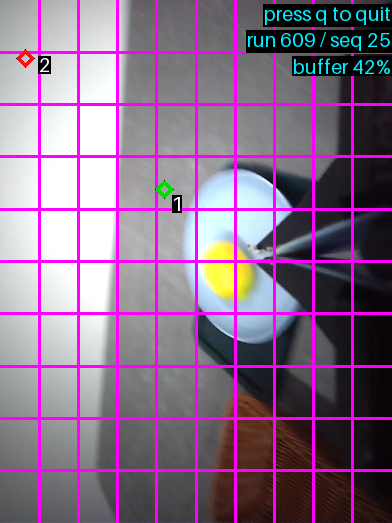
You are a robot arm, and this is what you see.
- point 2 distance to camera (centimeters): 62.0
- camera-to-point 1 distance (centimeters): 61.6
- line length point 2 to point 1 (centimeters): 32.1
